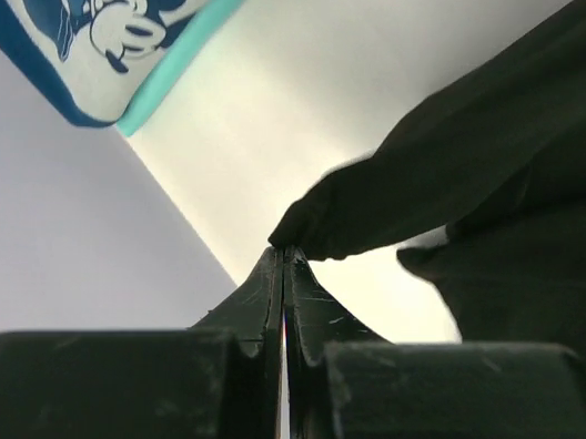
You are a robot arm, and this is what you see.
For the log: distance between the spot at (485,129) and the spot at (474,23), in centimeters? 4.7 cm
What's the depth of the spot at (189,245) in this frame, in centimeters? 37.6 cm
the spot at (474,23) further from lens than the spot at (38,176)
(yes/no) no
How far away does the spot at (151,264) sit from the point where this was shot, in centimeters? 38.2 cm
The spot at (370,139) is less than 15 cm from camera, true? (yes/no) no
The spot at (370,139) is how far from the spot at (38,176), in centimeters? 27.3 cm
